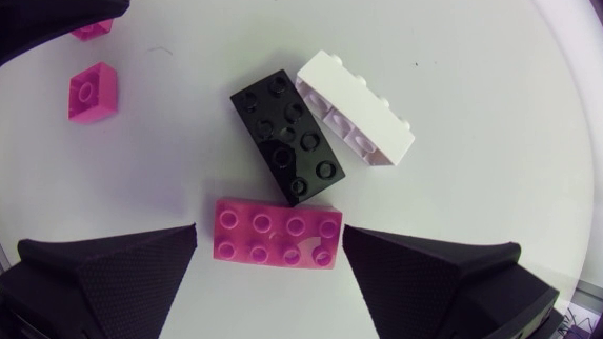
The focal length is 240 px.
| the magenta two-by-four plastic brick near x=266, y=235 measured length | 0.06 metres. |
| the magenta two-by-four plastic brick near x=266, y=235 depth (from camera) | 0.11 metres. |
